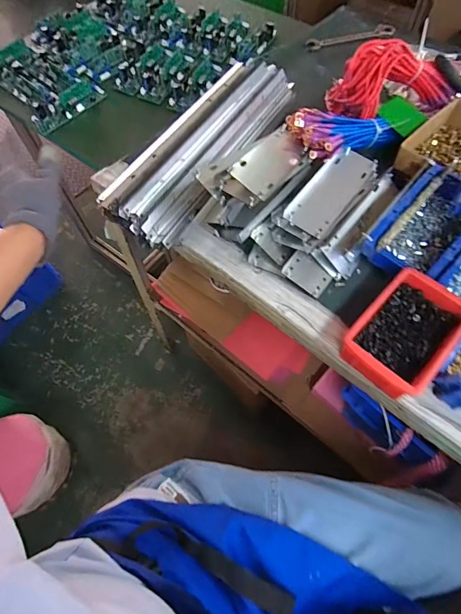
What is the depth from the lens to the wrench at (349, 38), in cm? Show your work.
Edge pixels: (304, 45), (395, 29)
True size across the line of sight ~ 20.4 cm
Apparent size = sqrt((395 - 304)**2 + (45 - 29)**2) = 92 px
Focal length ~ 360 px
Depth = focal length * true size / apparent size = 360 * 20.4 / 92 = 79.8 cm
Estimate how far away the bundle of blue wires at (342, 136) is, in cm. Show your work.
Edge pixels: (285, 124), (399, 140)
True size across the line of sight ~ 18.4 cm
Apparent size = sqrt((399 - 285)**2 + (140 - 124)**2) = 115 px
Depth = focal length * true size / apparent size = 360 * 18.4 / 115 = 57.6 cm
